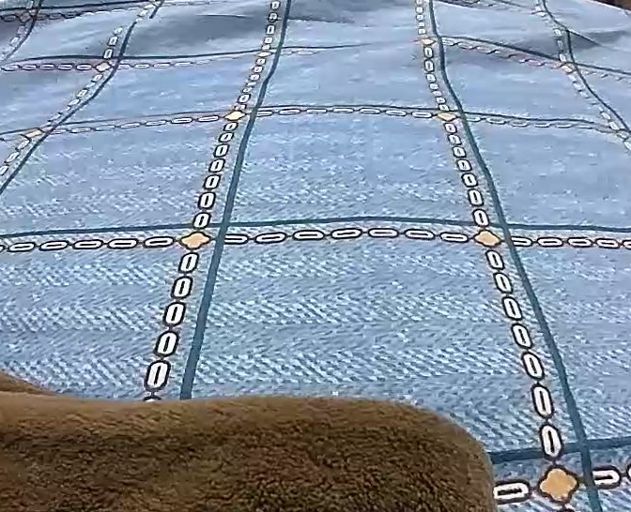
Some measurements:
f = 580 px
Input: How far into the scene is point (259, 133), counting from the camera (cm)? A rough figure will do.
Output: Depth: 32 cm.
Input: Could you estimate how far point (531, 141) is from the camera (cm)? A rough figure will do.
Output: Its depth is about 33 cm.
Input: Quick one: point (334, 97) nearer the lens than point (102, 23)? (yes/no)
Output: yes
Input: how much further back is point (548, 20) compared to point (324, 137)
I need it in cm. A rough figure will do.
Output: 19 cm.
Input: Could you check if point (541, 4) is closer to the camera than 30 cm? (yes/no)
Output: no
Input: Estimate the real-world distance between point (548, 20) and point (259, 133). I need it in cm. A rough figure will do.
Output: I'd say 37 cm.
